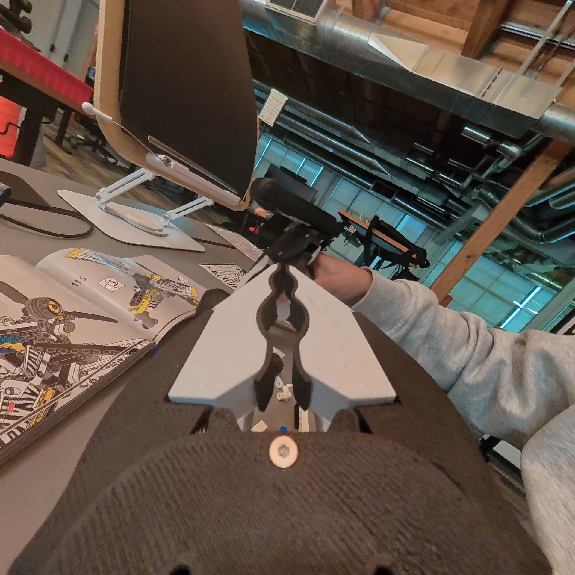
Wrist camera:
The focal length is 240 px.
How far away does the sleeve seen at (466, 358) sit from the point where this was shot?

0.35 m.

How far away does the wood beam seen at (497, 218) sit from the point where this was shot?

2.53 m.

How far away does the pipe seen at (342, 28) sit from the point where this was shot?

2.41 m.

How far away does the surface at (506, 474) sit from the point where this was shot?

2.30 m.

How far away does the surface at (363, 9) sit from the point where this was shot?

2.62 m.

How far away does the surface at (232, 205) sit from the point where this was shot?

0.53 m.

